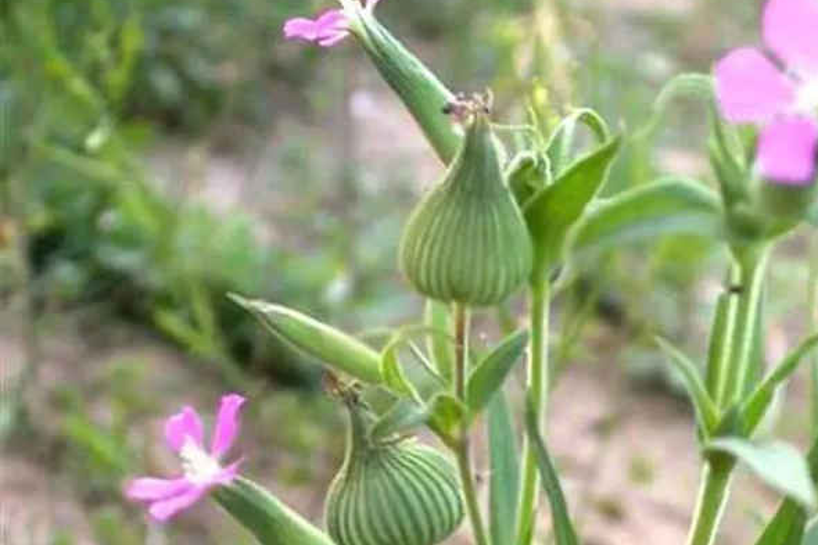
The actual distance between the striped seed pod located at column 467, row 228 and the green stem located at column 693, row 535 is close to 40 millimetres.
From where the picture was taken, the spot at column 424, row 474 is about 322 millimetres away.
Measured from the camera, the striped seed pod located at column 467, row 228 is 307 millimetres away.
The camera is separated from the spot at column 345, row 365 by 335 millimetres.
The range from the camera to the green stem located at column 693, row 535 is 324 millimetres.
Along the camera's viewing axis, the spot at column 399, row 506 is 321 millimetres out.
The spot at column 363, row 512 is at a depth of 321 millimetres.
